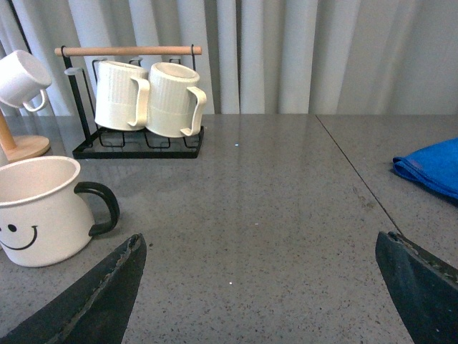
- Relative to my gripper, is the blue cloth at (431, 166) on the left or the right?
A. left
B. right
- B
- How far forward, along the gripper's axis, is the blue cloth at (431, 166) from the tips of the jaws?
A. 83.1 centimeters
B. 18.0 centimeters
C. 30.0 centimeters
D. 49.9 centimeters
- C
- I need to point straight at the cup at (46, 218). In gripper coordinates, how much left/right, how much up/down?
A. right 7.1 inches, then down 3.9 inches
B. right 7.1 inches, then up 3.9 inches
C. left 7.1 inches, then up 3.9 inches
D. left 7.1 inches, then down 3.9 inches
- D
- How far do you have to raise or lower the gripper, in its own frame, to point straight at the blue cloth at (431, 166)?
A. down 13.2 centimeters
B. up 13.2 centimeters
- A
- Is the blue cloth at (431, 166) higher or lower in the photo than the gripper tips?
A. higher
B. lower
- A
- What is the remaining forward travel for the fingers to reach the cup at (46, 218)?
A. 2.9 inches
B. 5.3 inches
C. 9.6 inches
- B
